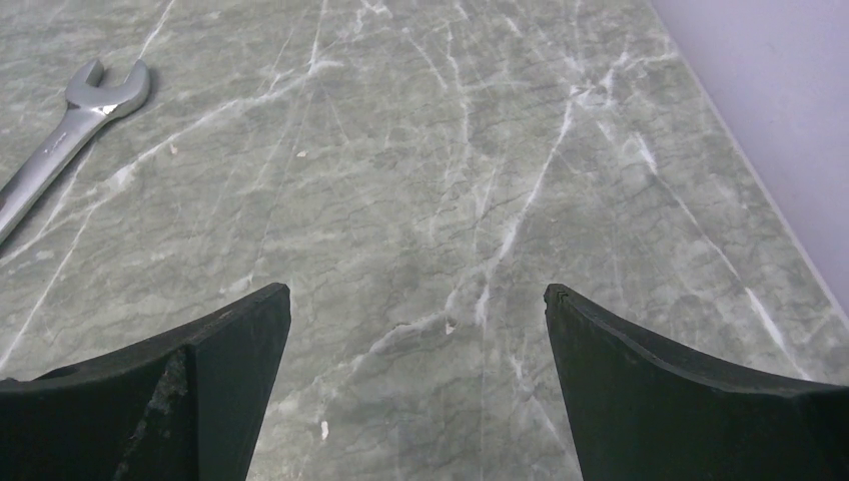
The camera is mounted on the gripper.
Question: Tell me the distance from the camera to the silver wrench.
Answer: Approx. 0.261 m.

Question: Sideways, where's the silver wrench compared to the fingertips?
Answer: Left: 0.198 m.

